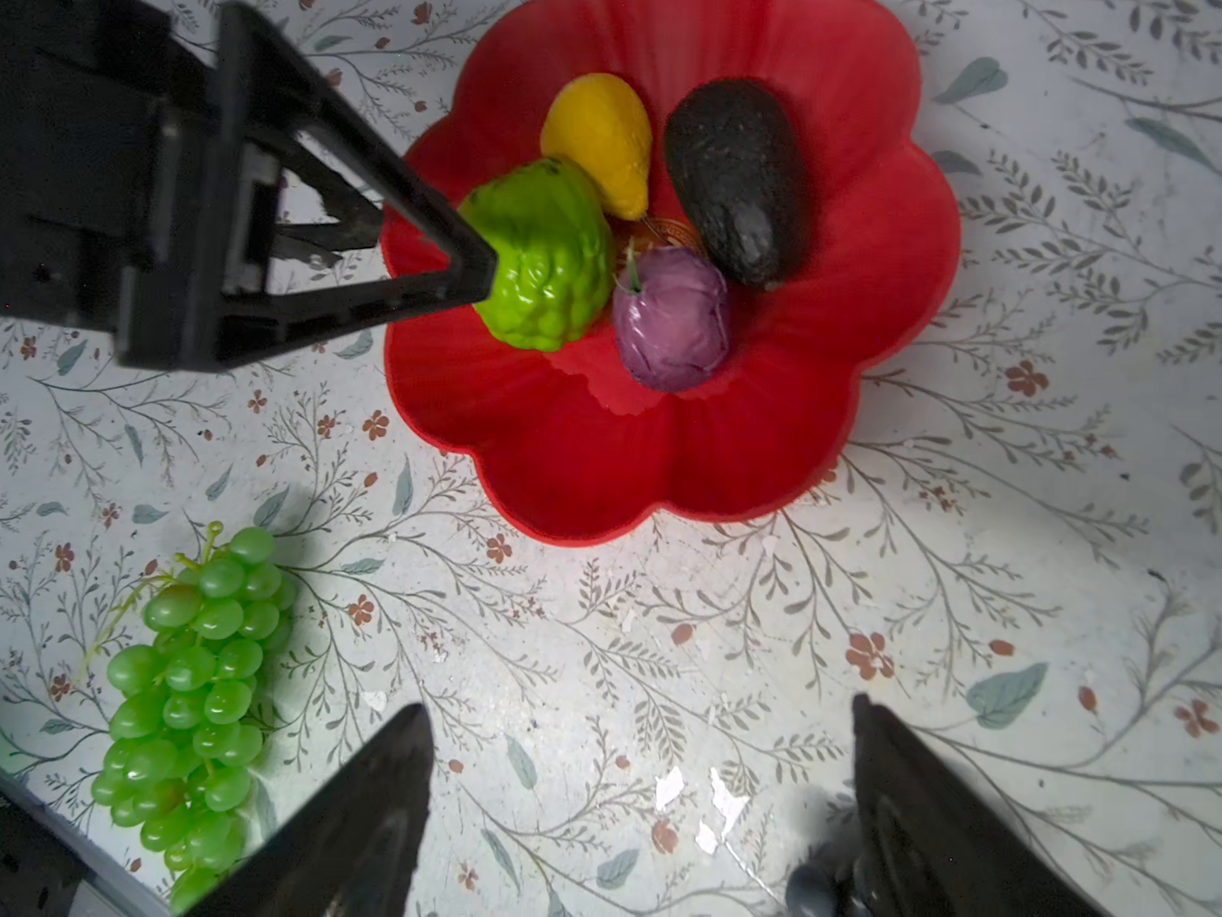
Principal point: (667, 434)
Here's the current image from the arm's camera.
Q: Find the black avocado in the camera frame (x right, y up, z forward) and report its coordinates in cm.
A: (3.3, 11.3, 21.5)
